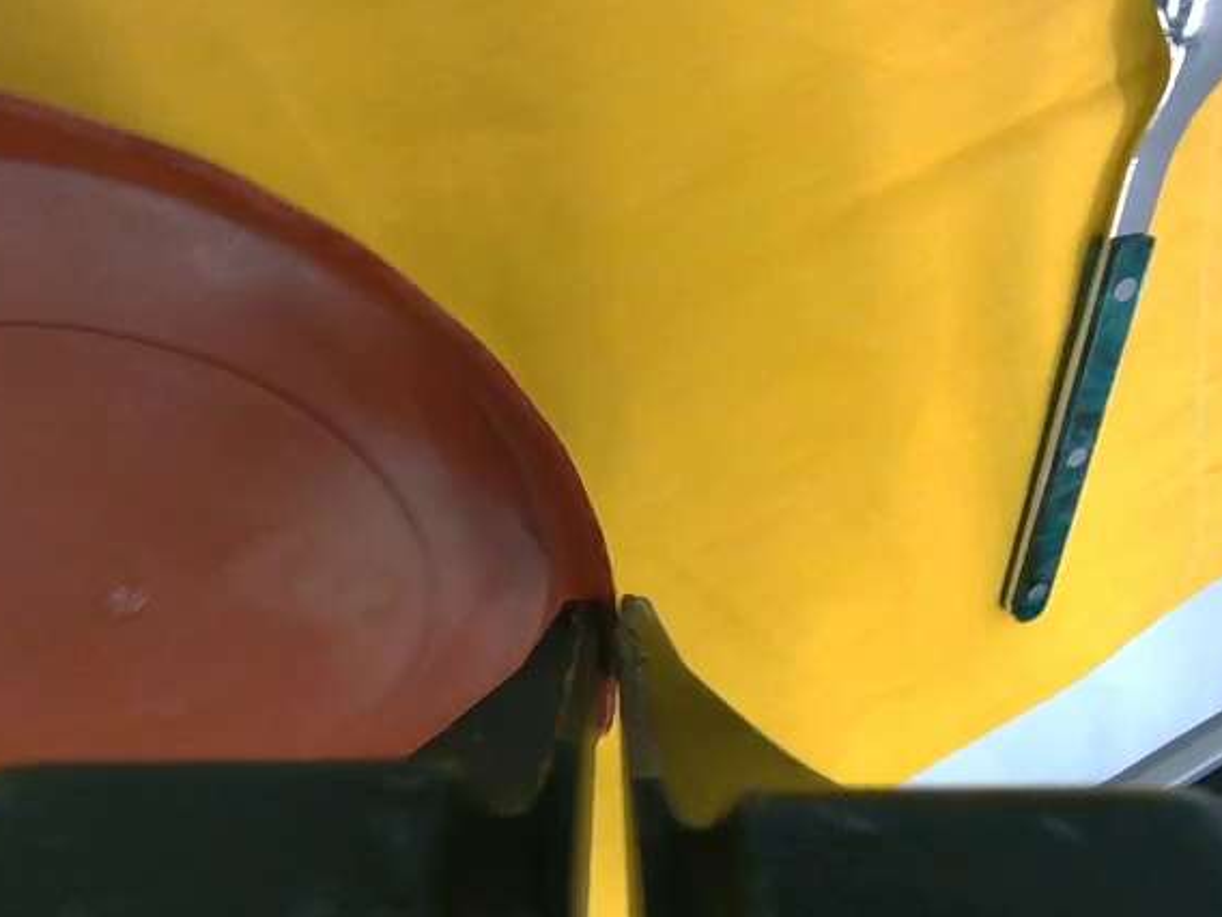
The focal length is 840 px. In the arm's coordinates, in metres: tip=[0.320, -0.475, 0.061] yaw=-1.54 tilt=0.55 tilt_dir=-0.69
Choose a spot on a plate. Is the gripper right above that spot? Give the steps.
Plate: at (181, 463)
Spot straight below the gripper: (567, 563)
Gap right in the picture ≈ -0.065 m
Gap up in the picture ≈ 0.026 m
Picture right, in the arm's axes = (cos(yaw), sin(yaw)) = (cos(-1.54), sin(-1.54)) = (0.031, -1.000)
Picture up, in the arm's axes = (-sin(yaw), cos(yaw)) = (1.000, 0.031)
Move = gap right × picture right + gap up × picture up = -0.065 × (0.031, -1.000) + 0.026 × (1.000, 0.031) = (0.024, 0.066) m
Target = tip + move = (0.320, -0.475) + (0.024, 0.066) = (0.344, -0.409) m
Length of the move = √(0.024² + 0.066²) = 0.070 m
Lined up (within 0.02 m)? 0.070 ≥ 0.02, so no
